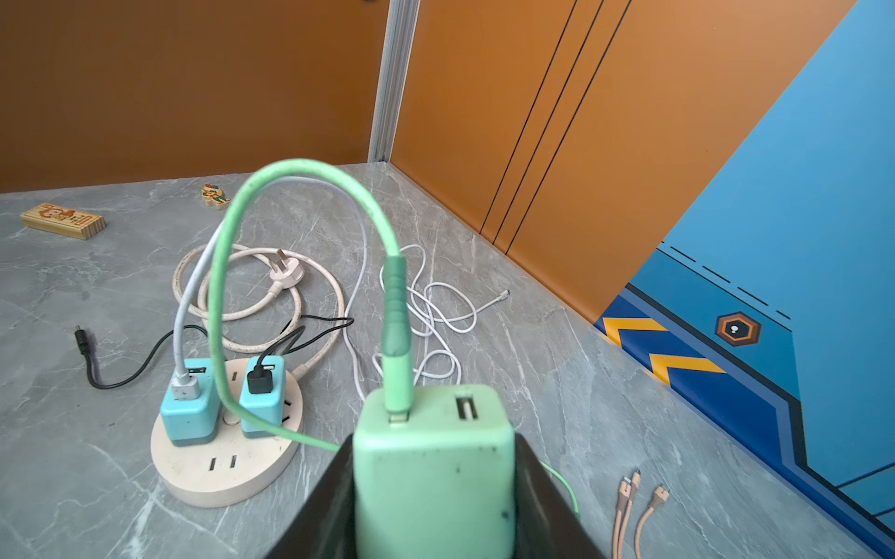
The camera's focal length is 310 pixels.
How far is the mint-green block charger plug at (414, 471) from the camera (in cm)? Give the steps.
True size ≈ 3.9 cm
Edges: (354, 472), (514, 471)
Apparent size = √((514 − 354)² + (472 − 471)²) = 160 px
Distance from the camera = focal length × true size / apparent size = 310 × 3.9 / 160 = 7.6 cm
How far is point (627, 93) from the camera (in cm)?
44.0
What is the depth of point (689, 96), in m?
0.397
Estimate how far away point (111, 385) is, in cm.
26.0
